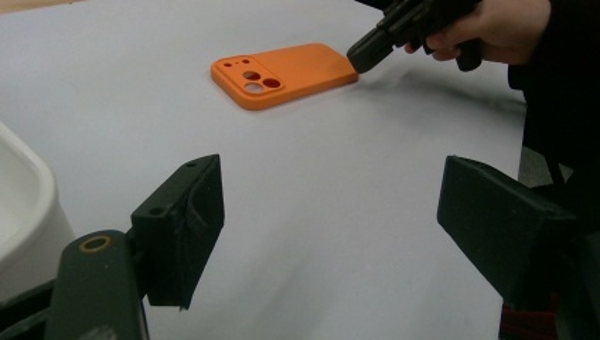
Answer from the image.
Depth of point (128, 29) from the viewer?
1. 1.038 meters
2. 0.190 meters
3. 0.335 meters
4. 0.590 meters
3
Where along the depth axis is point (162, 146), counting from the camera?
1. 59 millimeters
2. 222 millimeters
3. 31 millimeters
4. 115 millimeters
2
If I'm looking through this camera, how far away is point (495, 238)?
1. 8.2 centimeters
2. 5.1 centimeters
1
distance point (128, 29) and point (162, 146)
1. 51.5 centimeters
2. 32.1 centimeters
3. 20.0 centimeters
3
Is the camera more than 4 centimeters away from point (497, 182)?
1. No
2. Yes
2
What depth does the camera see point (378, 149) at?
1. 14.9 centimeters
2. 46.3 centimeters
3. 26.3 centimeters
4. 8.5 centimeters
3
